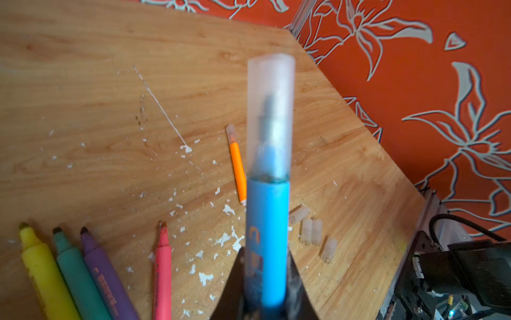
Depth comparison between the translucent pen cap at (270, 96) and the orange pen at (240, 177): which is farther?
The orange pen is the more distant one.
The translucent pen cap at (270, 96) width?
Probably around 0.014 m.
